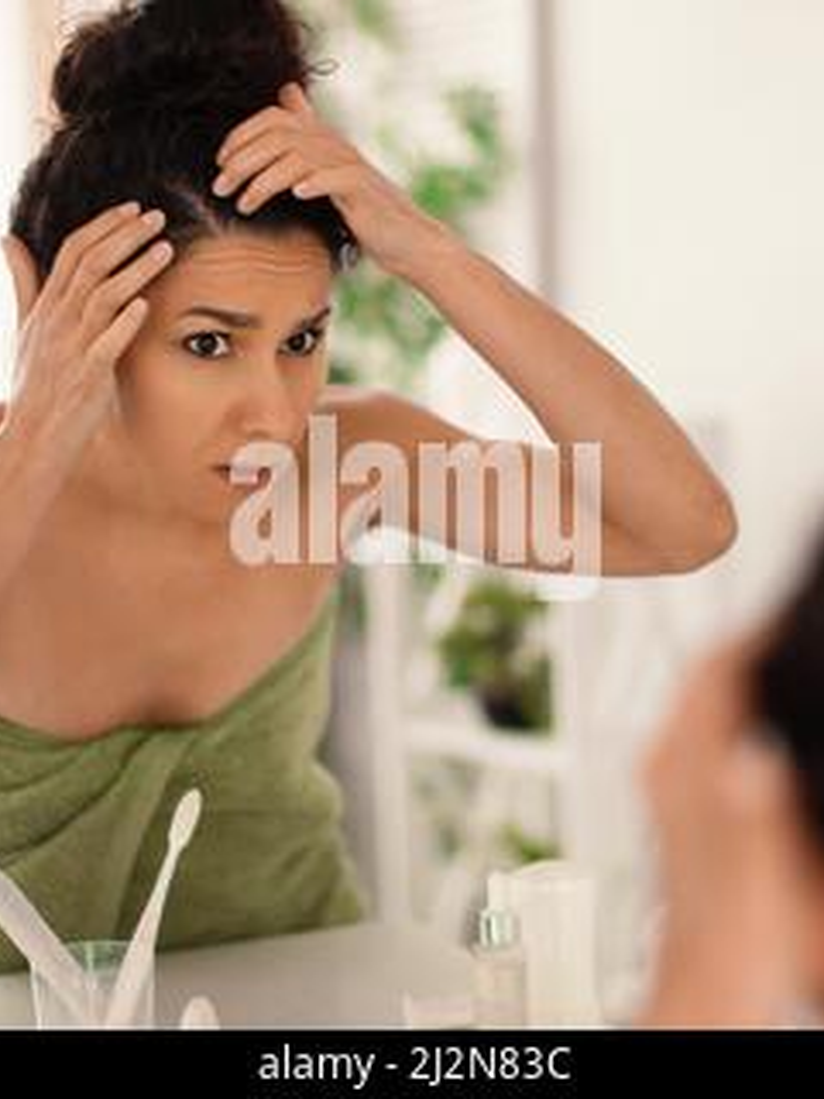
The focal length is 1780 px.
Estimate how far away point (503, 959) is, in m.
0.794
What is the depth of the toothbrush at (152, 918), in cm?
76.3
